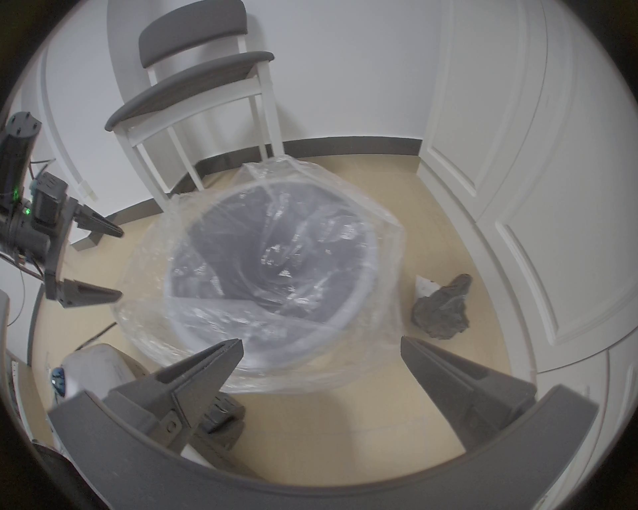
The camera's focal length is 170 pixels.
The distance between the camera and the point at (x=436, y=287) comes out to 0.31 m.
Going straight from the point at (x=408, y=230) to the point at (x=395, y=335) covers 0.30 m.
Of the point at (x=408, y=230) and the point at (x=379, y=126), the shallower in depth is the point at (x=408, y=230).
